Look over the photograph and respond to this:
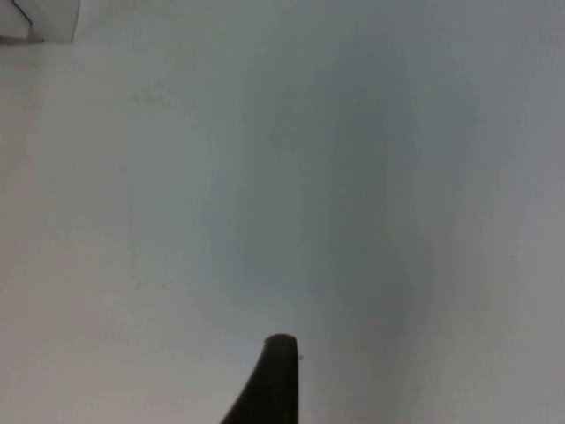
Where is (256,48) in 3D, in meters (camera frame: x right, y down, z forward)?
(-0.017, -0.125, 0.377)

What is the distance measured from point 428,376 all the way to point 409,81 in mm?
196

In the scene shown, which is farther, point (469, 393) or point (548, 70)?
point (548, 70)

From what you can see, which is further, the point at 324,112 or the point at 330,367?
the point at 324,112

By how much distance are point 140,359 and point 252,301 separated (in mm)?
76

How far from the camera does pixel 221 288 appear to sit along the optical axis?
0.342 meters

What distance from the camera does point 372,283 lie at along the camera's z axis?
343mm

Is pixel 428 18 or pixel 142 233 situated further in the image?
pixel 428 18

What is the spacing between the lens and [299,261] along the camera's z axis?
34.6cm

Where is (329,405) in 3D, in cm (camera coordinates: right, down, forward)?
(2.9, 10.8, 32.8)

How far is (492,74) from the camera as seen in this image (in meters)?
0.374

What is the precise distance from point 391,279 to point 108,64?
24.1cm

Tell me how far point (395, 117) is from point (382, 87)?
23 millimetres

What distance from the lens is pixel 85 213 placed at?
0.352m

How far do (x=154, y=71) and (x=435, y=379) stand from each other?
0.273 meters

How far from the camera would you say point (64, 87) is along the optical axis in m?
0.370

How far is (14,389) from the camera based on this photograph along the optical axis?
1.078ft

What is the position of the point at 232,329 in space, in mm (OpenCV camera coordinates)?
(-31, 64, 337)

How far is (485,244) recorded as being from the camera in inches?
13.75

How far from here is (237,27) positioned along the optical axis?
0.380m

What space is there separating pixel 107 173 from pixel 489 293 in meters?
0.259
